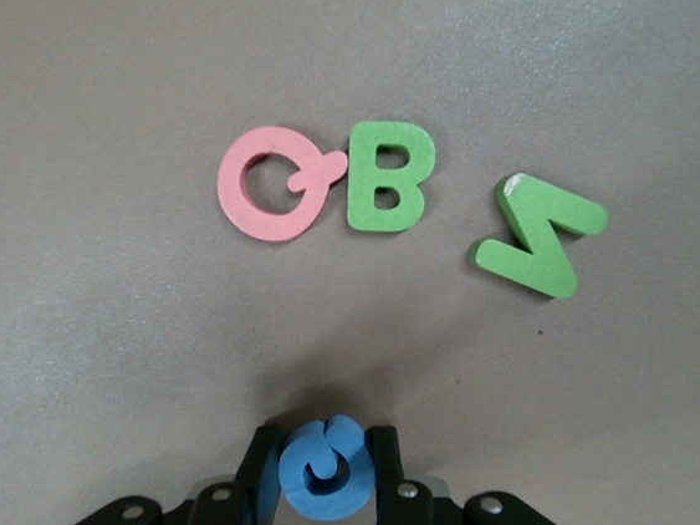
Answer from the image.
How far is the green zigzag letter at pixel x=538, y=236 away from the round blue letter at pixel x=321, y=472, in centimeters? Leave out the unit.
9.7
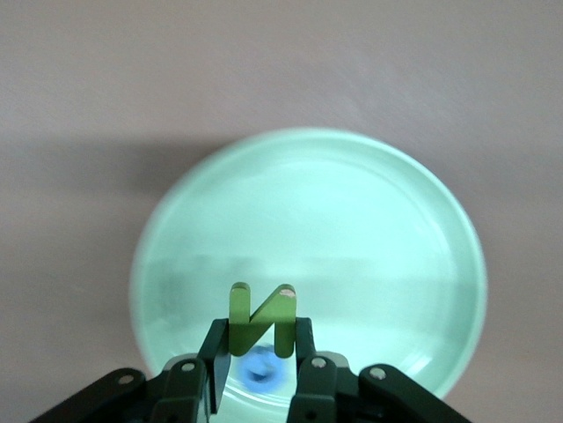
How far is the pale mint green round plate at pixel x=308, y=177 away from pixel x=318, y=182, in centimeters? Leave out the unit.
0.6
